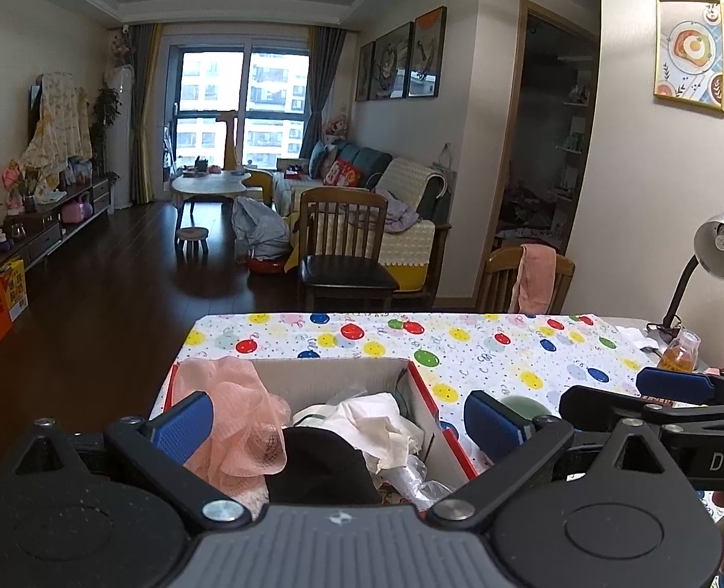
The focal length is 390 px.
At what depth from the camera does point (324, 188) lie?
191.9cm

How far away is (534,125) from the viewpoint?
11.564 feet

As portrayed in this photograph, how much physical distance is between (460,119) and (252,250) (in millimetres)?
1620

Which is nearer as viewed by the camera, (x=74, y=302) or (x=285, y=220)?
(x=74, y=302)

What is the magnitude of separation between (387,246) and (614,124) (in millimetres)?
1333

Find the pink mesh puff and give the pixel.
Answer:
(238, 412)

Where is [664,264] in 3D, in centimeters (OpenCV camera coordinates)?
(95.7, -9.9, 96.8)

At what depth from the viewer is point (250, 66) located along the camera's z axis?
13.845 feet

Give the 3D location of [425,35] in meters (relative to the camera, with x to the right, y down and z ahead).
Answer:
(0.499, -1.912, 2.443)

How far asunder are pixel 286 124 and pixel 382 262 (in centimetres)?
337.1

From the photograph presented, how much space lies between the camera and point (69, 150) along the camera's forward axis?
2.74m

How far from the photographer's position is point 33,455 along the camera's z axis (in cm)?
6.1

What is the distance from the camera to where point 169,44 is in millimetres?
3694

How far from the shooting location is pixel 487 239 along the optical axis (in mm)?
2488

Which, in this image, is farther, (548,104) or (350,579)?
(548,104)

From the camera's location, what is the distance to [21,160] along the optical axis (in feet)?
6.78

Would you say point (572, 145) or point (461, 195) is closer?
point (461, 195)

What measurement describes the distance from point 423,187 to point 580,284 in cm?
115.9

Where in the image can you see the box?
(439, 425)
